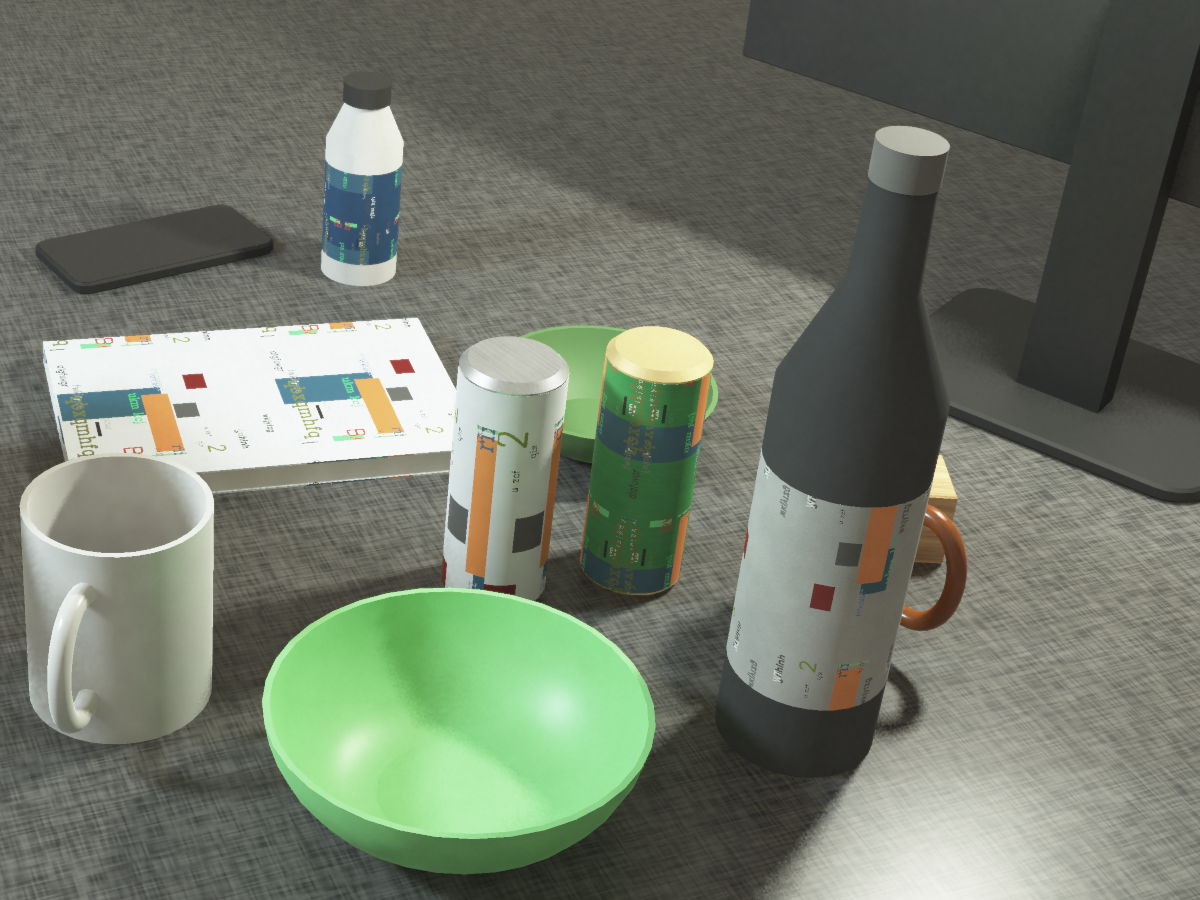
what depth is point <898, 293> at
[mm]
821
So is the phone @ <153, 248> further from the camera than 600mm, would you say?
yes
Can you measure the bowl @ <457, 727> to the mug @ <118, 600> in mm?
168
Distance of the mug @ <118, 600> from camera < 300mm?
no
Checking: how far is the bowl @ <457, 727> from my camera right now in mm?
922
